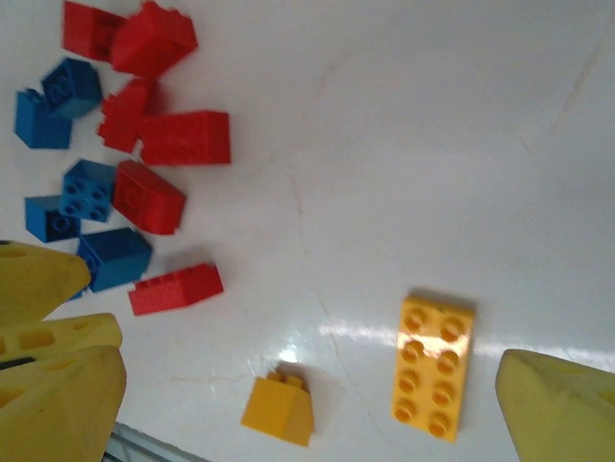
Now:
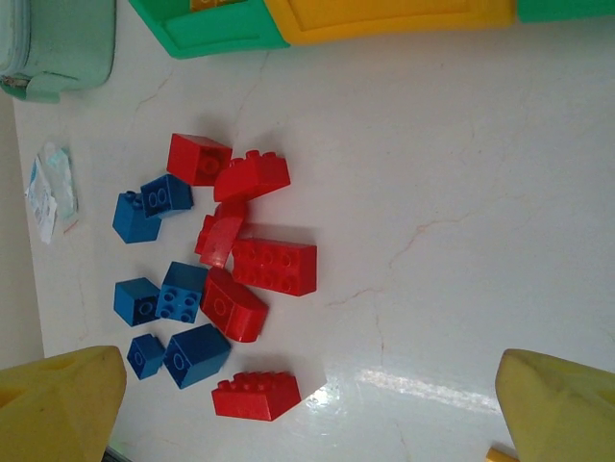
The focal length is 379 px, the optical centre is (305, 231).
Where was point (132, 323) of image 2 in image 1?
[45, 240]
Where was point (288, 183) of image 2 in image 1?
[196, 45]
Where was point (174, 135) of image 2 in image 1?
[66, 3]
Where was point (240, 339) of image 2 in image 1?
[156, 229]
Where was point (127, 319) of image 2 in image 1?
[40, 236]
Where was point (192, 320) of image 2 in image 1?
[104, 219]
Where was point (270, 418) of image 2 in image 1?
[186, 303]
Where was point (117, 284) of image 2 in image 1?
[27, 200]
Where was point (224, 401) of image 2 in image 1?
[141, 299]
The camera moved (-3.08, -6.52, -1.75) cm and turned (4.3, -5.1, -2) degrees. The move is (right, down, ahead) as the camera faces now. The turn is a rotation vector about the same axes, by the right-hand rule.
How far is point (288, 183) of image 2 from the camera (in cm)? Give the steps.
Same point in image 1: (196, 45)
Lens distortion: small
With the camera's turn undone = (196, 45) rotated by (-4.3, 5.1, 2) degrees = (240, 80)
Parallax in y = 80 - 183 = -103 px
Pixels from centre = 80 - 231 = -151 px
Depth = (focal length * move down - pixels from centre * move ahead) / parallax = (379 * (-6.52) - (-151) * (-1.75)) / (-103) = (-2471.08 - 264.25) / (-103) = -2735.33 / (-103) = 26.6 cm
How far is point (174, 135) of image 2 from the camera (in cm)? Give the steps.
Same point in image 1: (66, 3)
Lens distortion: small
With the camera's turn undone = (66, 3) rotated by (-4.3, 5.1, 2) degrees = (126, 43)
Parallax in y = 43 - 135 = -92 px
Pixels from centre = 43 - 231 = -188 px
Depth = (focal length * move down - pixels from centre * move ahead) / parallax = (379 * (-6.52) - (-188) * (-1.75)) / (-92) = (-2471.08 - 329) / (-92) = -2800.08 / (-92) = 30.4 cm
